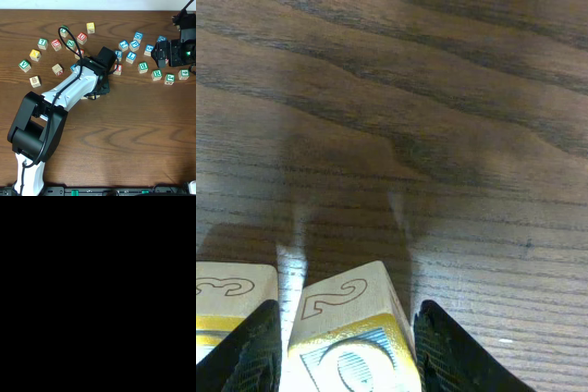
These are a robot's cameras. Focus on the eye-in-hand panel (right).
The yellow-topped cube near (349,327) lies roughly 0.4 inches from the fingertips.
